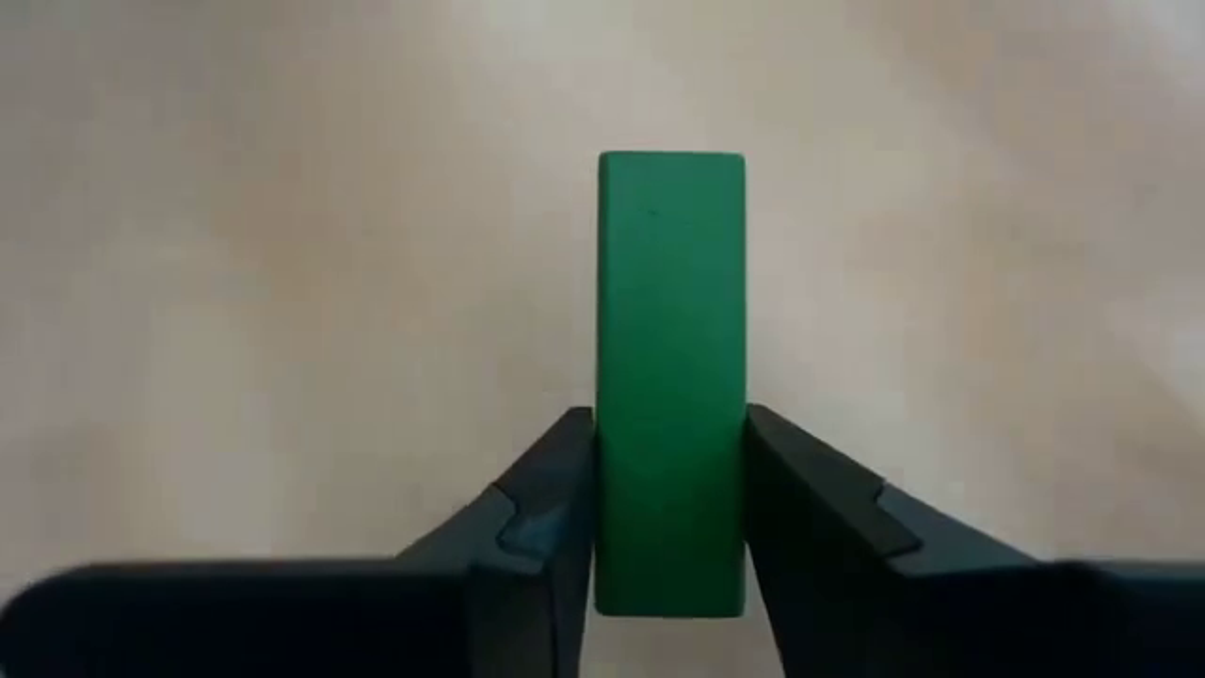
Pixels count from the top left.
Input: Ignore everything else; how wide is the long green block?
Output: Around 2.3 centimeters
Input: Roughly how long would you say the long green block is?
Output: Around 7.1 centimeters
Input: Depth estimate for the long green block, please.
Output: Around 9.5 centimeters
